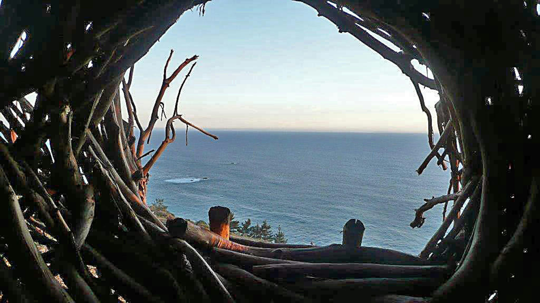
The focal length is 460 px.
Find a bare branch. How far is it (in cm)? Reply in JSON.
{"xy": [437, 146], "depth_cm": 283.3}
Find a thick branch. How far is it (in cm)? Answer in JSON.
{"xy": [451, 216], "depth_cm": 264.2}
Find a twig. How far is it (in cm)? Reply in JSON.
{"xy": [428, 122], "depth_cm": 288.9}
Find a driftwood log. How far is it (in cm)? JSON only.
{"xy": [292, 254], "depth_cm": 260.2}
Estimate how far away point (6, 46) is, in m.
1.778
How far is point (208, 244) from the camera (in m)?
2.505
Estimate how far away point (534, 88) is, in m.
1.820
